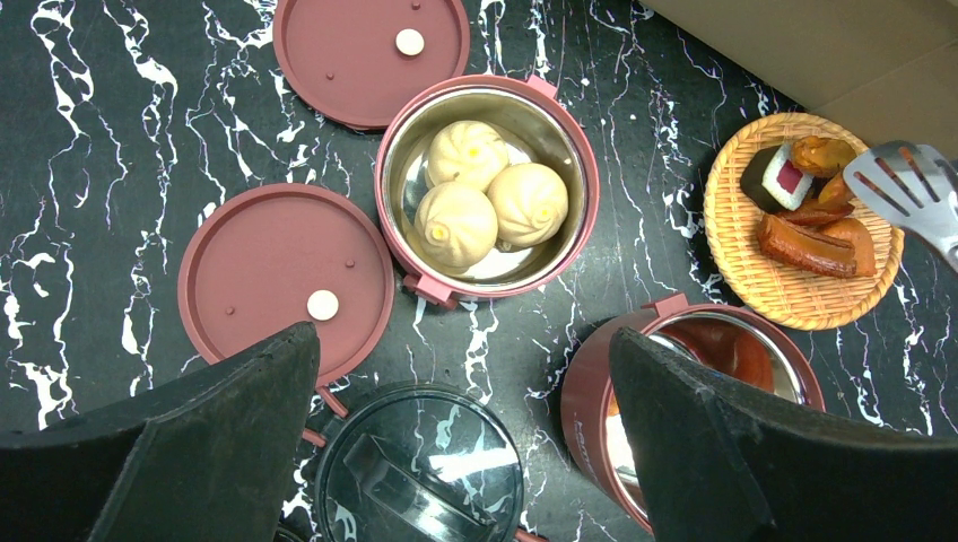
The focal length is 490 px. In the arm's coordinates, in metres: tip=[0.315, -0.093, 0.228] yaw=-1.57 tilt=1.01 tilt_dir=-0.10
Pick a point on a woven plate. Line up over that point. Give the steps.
Woven plate: pixel (803, 299)
Going straight down, the gripper lands at: (419, 335)
Offset right in the picture: about 0.306 m
Offset up in the picture: about 0.029 m
Picture right, in the arm's axes = (cos(yaw), sin(yaw)) = (cos(-1.57), sin(-1.57)) = (0.001, -1.000)
Picture up, in the arm's axes = (-sin(yaw), cos(yaw)) = (1.000, 0.001)
Move = offset right * picture right + offset up * picture up = 0.306 * (0.001, -1.000) + 0.029 * (1.000, 0.001) = (0.029, -0.306) m
Goal = tip + move = (0.315, -0.093) + (0.029, -0.306) = (0.344, -0.399) m
Length of the move = sqrt(0.029^2 + (-0.306)^2) = 0.307 m
Lined up before the move (within 0.02 m)? 0.307 >= 0.02, so no
